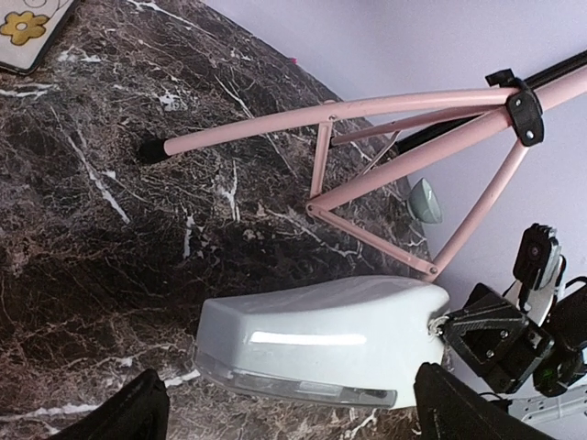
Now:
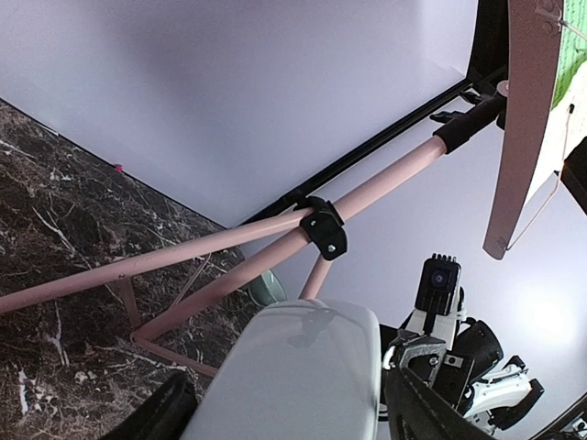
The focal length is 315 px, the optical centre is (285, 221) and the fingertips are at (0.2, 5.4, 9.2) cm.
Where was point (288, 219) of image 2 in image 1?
[494, 94]
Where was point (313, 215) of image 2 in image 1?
[519, 94]
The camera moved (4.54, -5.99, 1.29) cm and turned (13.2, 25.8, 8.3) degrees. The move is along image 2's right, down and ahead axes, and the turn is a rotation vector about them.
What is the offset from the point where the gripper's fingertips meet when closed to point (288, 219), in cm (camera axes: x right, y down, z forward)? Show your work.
Same point in image 1: (494, 94)
Lens distortion: too large to triangulate
Estimated depth ≈ 24.8 cm
Right of the camera = (x - centre x) * depth / focal length = (288 - 285) * 24.8 / 315 = 0.2 cm
Down from the camera = (y - centre y) * depth / focal length = (219 - 221) * 24.8 / 315 = -0.2 cm
Offset = (right, down, depth) - fingertips = (0.2, -0.2, 24.8) - (0.2, 5.4, 9.2) = (0.0, -5.6, 15.6) cm
If I closed now, would that point be between the fingertips? no
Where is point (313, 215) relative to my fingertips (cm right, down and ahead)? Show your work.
Same point in image 1: (519, 94)
Lens distortion: too large to triangulate
Estimated depth ≈ 25.0 cm
Right of the camera = (x - centre x) * depth / focal length = (313 - 285) * 25.0 / 315 = 2.2 cm
Down from the camera = (y - centre y) * depth / focal length = (215 - 221) * 25.0 / 315 = -0.5 cm
Offset = (right, down, depth) - fingertips = (2.2, -0.5, 25.0) - (0.2, 5.4, 9.2) = (2.0, -5.9, 15.8) cm
If I closed now, would that point be between the fingertips? no
